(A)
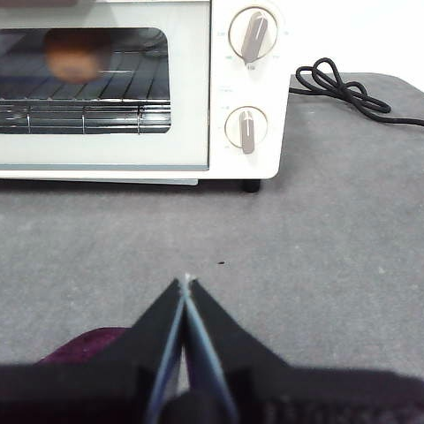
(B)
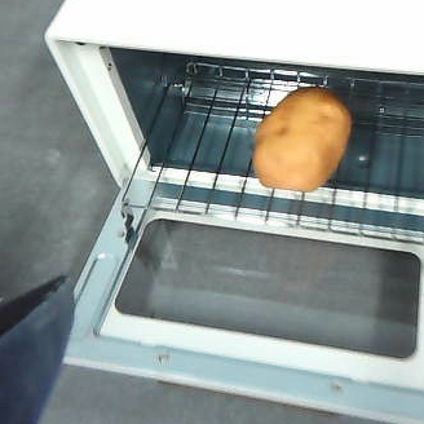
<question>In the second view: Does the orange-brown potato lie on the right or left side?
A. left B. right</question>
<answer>B. right</answer>
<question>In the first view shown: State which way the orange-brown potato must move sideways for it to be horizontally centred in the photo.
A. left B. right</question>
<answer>B. right</answer>
